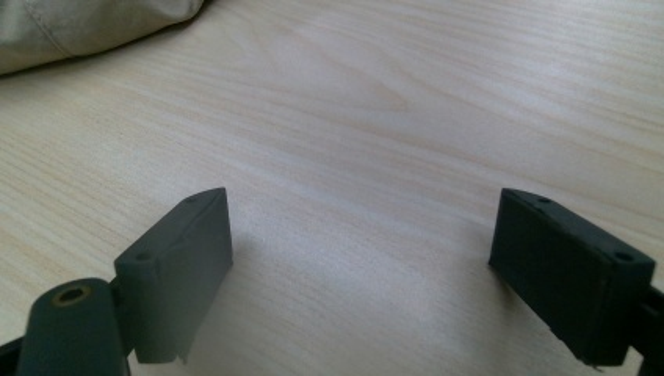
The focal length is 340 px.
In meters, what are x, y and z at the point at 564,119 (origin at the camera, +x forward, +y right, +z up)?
(0.131, 0.090, 0.026)

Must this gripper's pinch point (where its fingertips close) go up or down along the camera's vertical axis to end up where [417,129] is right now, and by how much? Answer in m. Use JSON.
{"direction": "up", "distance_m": 0.029}

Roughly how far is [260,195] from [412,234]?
5.3 centimetres

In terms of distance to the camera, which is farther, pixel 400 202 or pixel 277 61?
pixel 277 61

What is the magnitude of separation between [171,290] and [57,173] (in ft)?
0.31

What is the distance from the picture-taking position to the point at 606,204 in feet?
0.38

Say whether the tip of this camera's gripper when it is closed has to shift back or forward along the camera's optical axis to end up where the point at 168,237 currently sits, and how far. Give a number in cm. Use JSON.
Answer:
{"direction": "back", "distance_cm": 4.3}

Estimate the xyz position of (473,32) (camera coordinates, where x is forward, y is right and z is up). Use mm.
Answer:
(156, 65, 72)

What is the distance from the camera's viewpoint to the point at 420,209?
0.379 ft

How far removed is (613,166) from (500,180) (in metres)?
0.04

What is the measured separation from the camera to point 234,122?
134 millimetres

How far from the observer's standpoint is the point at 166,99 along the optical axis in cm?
14.0

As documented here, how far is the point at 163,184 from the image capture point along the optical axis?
120 mm

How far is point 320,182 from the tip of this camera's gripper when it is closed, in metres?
0.02

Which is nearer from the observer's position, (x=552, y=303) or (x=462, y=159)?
(x=552, y=303)

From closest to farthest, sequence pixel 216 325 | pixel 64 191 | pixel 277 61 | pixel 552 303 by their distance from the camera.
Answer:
pixel 552 303, pixel 216 325, pixel 64 191, pixel 277 61

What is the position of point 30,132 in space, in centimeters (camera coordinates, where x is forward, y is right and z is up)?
(13.3, -11.8, 2.2)

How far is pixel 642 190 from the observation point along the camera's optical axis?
116mm

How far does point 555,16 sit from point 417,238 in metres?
0.13

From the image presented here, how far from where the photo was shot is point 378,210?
116 mm

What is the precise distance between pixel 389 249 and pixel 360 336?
0.090 ft

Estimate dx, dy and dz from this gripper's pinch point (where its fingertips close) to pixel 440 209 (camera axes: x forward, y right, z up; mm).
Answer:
(3, 28, -1)

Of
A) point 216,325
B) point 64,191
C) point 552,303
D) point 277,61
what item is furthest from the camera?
point 277,61

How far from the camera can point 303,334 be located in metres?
0.10

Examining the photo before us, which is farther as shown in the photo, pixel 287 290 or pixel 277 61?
pixel 277 61

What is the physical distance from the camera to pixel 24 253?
0.11 metres

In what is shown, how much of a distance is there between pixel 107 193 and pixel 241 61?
0.252ft
